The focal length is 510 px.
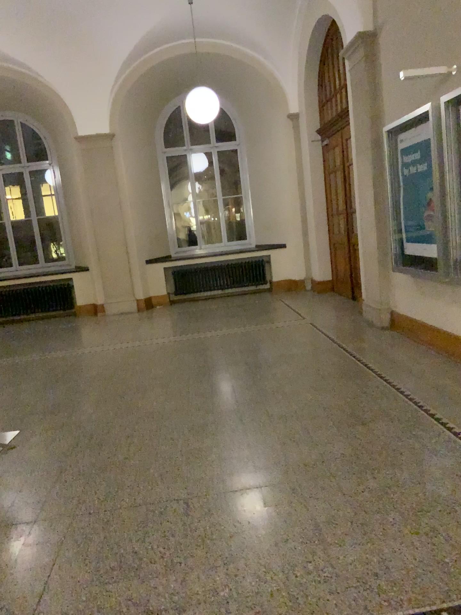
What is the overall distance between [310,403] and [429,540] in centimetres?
174

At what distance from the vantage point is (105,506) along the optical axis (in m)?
2.70

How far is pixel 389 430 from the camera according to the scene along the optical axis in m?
3.23

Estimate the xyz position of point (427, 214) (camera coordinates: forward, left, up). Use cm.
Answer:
(461, -179, 78)

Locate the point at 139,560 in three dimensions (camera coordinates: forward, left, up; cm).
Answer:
(223, 39, -113)

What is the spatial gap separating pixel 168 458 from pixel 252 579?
4.12ft

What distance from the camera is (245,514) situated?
249 cm

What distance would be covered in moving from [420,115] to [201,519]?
3722 millimetres

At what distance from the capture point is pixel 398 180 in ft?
16.3

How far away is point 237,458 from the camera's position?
3088mm

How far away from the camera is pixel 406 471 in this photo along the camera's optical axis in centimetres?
272

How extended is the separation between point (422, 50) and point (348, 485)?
3.71 m

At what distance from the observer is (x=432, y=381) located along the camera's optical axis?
4027 mm

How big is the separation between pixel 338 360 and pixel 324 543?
277 cm

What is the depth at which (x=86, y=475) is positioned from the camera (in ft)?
10.1

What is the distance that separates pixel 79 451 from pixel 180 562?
149cm

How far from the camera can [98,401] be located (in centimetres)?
445

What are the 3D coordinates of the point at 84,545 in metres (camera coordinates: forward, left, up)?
(2.39, 0.68, -1.14)
